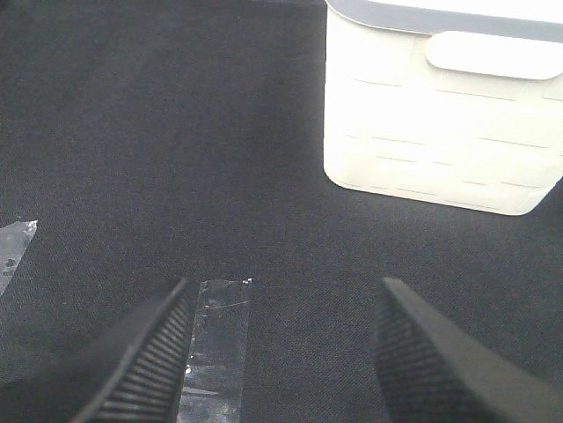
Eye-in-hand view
how much behind pixel x=439, y=28 is pixel x=381, y=92
Tell me briefly. Answer: 0.058 meters, approximately.
which of pixel x=257, y=80 and pixel x=172, y=15 does the camera see from farther away
Tell me briefly. Answer: My answer is pixel x=172, y=15.
What's the camera depth reading for pixel x=130, y=35? Tell me briefly. Answer: Somewhere near 0.617 meters.
Compare the depth of pixel x=354, y=393 and pixel x=357, y=252. Which is farther? Tell me briefly. Answer: Farther: pixel x=357, y=252
Tell me the distance between pixel x=354, y=393 and pixel x=381, y=92. Tell me briefly. Answer: Approximately 0.226 meters.
Give an estimate of the distance between pixel x=172, y=15 and pixel x=439, y=28. Tell me briefly. Answer: Somewhere around 0.489 meters.
Compute the norm of the vector from pixel x=130, y=35 to pixel x=357, y=252. Tell me briefly. Answer: I'd say 0.444 meters.
